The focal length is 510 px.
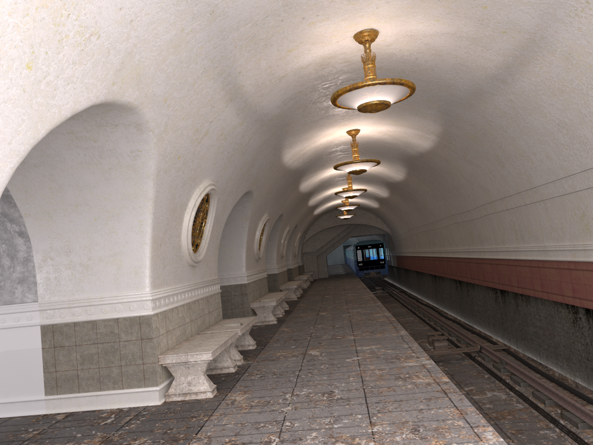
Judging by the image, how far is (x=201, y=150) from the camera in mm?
6412

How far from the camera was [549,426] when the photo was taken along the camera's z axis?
688 centimetres

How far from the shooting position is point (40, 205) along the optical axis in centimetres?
557

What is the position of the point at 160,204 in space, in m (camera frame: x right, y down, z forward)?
(-1.54, -0.20, 5.81)

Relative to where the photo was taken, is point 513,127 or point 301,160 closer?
point 513,127

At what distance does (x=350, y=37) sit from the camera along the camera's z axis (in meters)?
6.17

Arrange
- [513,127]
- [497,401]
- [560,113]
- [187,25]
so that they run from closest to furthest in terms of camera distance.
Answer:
[187,25] < [560,113] < [513,127] < [497,401]

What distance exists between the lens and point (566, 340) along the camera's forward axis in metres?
8.44

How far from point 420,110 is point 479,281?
570 centimetres

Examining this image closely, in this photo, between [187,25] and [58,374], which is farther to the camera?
[58,374]

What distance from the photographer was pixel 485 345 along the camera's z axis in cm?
1196

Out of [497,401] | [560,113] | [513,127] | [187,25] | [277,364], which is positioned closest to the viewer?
[187,25]

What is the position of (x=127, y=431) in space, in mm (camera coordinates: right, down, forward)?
(-1553, 1926, 4724)

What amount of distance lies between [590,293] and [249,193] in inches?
247

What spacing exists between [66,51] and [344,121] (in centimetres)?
732

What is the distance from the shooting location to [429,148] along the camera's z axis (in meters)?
11.3

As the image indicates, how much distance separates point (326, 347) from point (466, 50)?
469cm

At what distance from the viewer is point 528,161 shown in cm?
806

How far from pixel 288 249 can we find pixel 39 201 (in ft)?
60.0

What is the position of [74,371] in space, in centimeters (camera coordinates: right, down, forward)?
(-246, 164, 569)

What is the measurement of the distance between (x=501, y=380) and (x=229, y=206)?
226 inches

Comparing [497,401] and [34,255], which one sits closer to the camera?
[34,255]

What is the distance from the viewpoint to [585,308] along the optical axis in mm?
7675
